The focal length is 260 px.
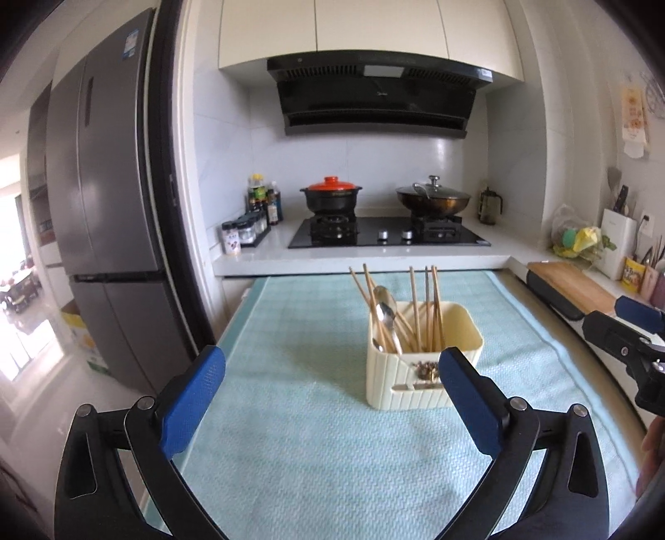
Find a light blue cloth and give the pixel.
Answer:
(291, 436)

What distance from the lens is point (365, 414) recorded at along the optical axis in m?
0.350

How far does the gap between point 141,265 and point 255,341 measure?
59.5cm

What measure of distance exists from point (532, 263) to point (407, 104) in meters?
0.820

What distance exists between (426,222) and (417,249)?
0.204 m

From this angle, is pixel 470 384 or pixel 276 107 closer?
pixel 470 384

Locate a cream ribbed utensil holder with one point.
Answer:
(416, 386)

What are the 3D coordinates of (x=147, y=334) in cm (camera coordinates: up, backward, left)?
(-25.5, -87.9, 78.8)

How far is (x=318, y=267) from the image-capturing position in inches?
30.76

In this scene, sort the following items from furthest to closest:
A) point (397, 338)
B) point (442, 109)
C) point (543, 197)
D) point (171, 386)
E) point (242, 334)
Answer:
1. point (442, 109)
2. point (543, 197)
3. point (242, 334)
4. point (397, 338)
5. point (171, 386)

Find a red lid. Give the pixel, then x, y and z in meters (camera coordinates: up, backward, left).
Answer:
[332, 185], at (0.344, -0.942, -0.007)

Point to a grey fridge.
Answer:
(108, 208)

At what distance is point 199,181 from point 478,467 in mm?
948

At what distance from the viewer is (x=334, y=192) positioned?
0.917 meters

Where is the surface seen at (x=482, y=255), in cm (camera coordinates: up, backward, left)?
(6.6, -74.6, -50.5)

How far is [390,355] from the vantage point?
299mm

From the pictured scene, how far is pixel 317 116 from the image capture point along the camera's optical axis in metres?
1.003

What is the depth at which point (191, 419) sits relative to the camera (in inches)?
2.92

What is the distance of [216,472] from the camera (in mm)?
248

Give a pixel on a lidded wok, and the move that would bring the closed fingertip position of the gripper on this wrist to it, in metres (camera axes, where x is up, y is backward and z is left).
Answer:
(432, 200), offset (0.306, -0.721, -0.371)

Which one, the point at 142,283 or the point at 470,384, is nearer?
the point at 470,384

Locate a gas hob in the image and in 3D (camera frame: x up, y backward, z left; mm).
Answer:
[387,237], at (131, -878, -198)

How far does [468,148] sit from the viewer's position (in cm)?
110.0
